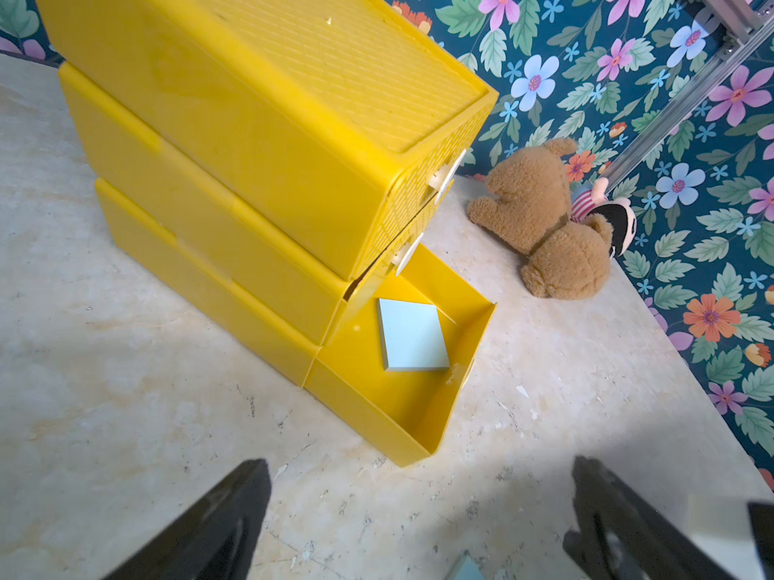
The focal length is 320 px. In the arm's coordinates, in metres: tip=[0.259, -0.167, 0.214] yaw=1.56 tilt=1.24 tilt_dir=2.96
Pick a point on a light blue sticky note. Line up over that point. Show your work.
Light blue sticky note: at (410, 327)
Where the gripper would land: (302, 549)
Error right in the image ≈ 0.068 m
Error up in the image ≈ 0.190 m
Image right, in the arm's axes = (cos(yaw), sin(yaw)) = (cos(1.56), sin(1.56)) = (0.011, 1.000)
Image up, in the arm's axes = (-sin(yaw), cos(yaw)) = (-1.000, 0.011)
Move = error right × image right + error up × image up = 0.068 × (0.011, 1.000) + 0.190 × (-1.000, 0.011) = (-0.189, 0.070) m
Goal = tip + move = (0.259, -0.167) + (-0.189, 0.070) = (0.070, -0.097) m
Length of the move = √((-0.189)² + 0.070²) = 0.202 m
Lined up to begin with (within 0.02 m)? 0.202 ≥ 0.02, so no
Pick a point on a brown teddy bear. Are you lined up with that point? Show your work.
Brown teddy bear: at (565, 246)
Where the gripper would land: (302, 549)
Error right in the image ≈ 0.276 m
Error up in the image ≈ 0.338 m
Image right, in the arm's axes = (cos(yaw), sin(yaw)) = (cos(1.56), sin(1.56)) = (0.011, 1.000)
Image up, in the arm's axes = (-sin(yaw), cos(yaw)) = (-1.000, 0.011)
Move = error right × image right + error up × image up = 0.276 × (0.011, 1.000) + 0.338 × (-1.000, 0.011) = (-0.335, 0.280) m
Goal = tip + move = (0.259, -0.167) + (-0.335, 0.280) = (-0.076, 0.113) m
Length of the move = √((-0.335)² + 0.280²) = 0.437 m
Lined up (within 0.02 m)? 0.437 ≥ 0.02, so no
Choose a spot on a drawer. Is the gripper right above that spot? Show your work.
Drawer: at (259, 83)
Where the gripper would land: (302, 549)
Error right in the image ≈ -0.089 m
Error up in the image ≈ 0.130 m
Image right, in the arm's axes = (cos(yaw), sin(yaw)) = (cos(1.56), sin(1.56)) = (0.011, 1.000)
Image up, in the arm's axes = (-sin(yaw), cos(yaw)) = (-1.000, 0.011)
Move = error right × image right + error up × image up = -0.089 × (0.011, 1.000) + 0.130 × (-1.000, 0.011) = (-0.131, -0.088) m
Goal = tip + move = (0.259, -0.167) + (-0.131, -0.088) = (0.128, -0.255) m
Length of the move = √((-0.131)² + (-0.088)²) = 0.158 m
Lined up (within 0.02 m)? 0.158 ≥ 0.02, so no
